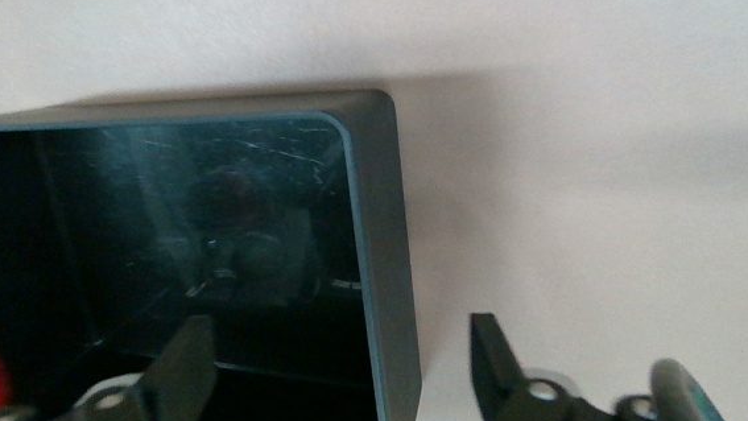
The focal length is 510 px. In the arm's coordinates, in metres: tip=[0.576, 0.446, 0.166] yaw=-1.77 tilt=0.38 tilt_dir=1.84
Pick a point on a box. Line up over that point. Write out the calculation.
Box: at (106, 223)
Going straight down, the gripper lands at: (443, 170)
Offset right in the picture ≈ -0.261 m
Offset up in the picture ≈ -0.065 m
Picture right, in the arm's axes = (cos(yaw), sin(yaw)) = (cos(-1.77), sin(-1.77)) = (-0.198, -0.980)
Picture up, in the arm's axes = (-sin(yaw), cos(yaw)) = (0.980, -0.198)
Move = offset right · picture right + offset up · picture up = -0.261 · (-0.198, -0.980) + (-0.065) · (0.980, -0.198) = (-0.012, 0.269) m
Goal = tip + move = (0.576, 0.446) + (-0.012, 0.269) = (0.564, 0.715) m
Length of the move = √((-0.012)² + 0.269²) = 0.269 m
Lined up before the move (within 0.02 m)? 0.269 ≥ 0.02, so no
